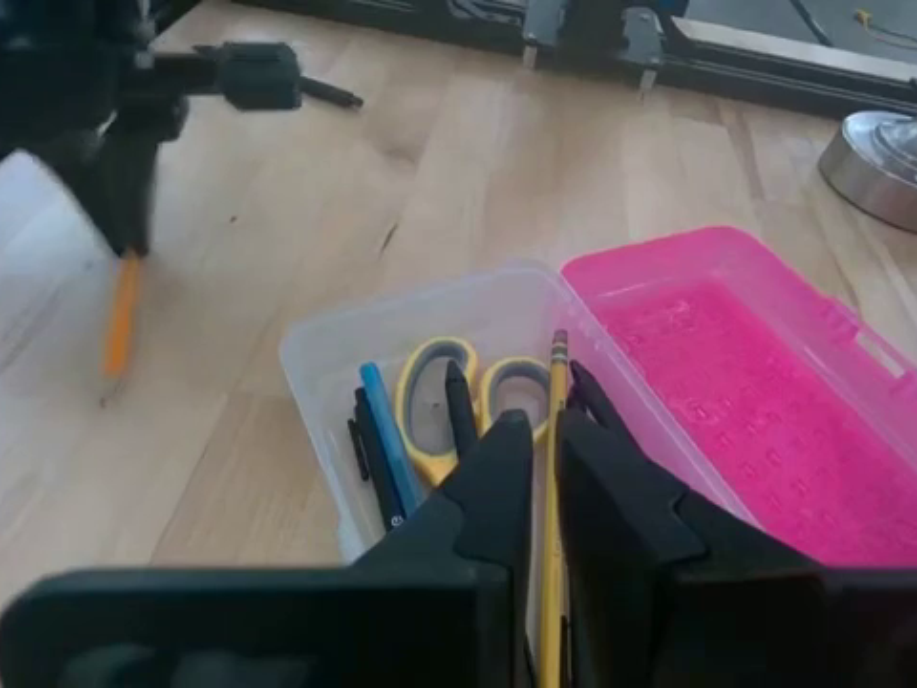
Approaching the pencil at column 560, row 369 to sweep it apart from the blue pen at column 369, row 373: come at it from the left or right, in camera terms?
left
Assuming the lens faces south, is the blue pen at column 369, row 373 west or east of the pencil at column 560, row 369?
east
